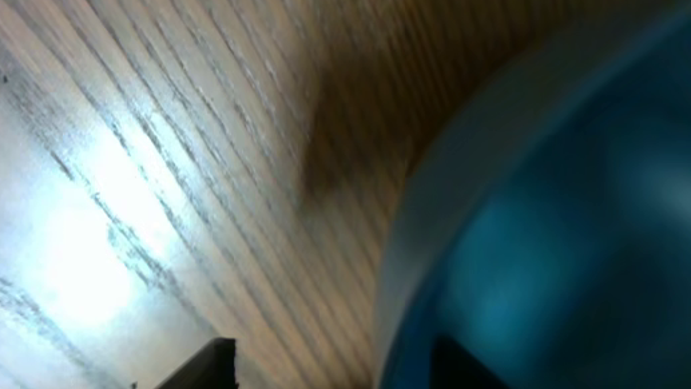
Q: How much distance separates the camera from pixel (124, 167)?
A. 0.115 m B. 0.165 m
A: A. 0.115 m
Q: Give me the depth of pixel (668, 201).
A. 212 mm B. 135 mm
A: B. 135 mm
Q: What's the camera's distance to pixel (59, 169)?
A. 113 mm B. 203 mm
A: A. 113 mm
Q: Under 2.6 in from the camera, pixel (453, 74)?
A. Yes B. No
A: B. No
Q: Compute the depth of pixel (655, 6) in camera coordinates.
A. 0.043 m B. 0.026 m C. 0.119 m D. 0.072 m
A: C. 0.119 m
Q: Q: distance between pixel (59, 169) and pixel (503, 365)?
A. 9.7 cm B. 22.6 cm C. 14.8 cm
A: C. 14.8 cm
